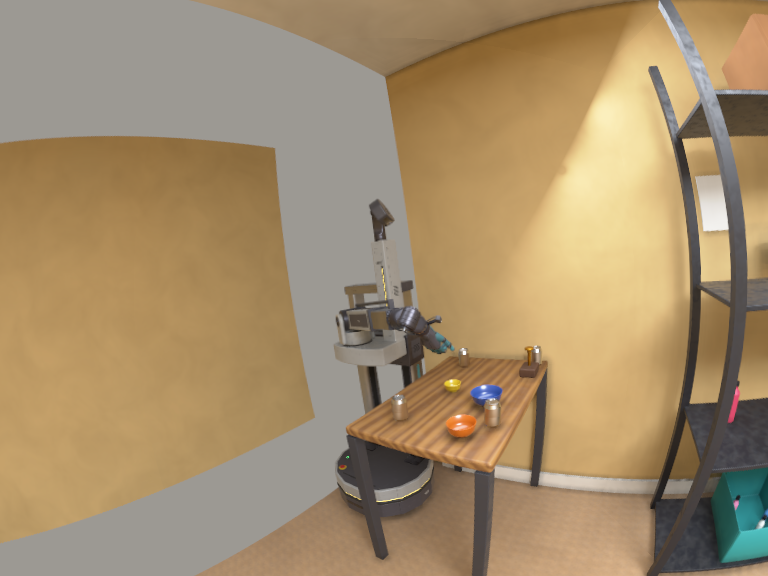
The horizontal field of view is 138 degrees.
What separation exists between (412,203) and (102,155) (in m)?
2.264

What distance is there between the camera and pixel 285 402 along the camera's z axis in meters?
2.739

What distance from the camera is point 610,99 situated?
106.5 cm

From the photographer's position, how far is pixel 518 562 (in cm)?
102.2

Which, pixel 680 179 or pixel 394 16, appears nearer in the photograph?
pixel 680 179

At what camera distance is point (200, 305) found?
218.2 cm

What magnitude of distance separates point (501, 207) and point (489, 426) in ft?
3.529

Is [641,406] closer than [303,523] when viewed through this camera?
Yes

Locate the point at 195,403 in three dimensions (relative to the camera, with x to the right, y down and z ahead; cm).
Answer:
(-146.4, 89.7, 206.5)

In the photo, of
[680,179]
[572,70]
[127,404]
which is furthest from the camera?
[127,404]

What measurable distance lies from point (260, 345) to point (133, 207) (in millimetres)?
1553

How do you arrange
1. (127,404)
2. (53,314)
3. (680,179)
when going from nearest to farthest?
(680,179) < (53,314) < (127,404)

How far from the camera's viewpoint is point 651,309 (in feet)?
3.693

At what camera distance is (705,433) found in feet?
2.291

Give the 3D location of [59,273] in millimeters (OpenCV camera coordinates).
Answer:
(-2127, -95, 1310)

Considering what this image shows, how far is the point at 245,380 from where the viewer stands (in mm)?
2443

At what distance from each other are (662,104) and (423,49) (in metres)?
1.337

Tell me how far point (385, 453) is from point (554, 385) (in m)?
1.119

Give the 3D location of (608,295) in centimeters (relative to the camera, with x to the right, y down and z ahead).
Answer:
(107.0, 3.6, 125.9)

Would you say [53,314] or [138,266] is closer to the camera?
[53,314]

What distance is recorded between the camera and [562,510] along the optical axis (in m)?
1.273

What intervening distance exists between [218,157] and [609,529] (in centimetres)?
370.9

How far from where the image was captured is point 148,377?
1794mm
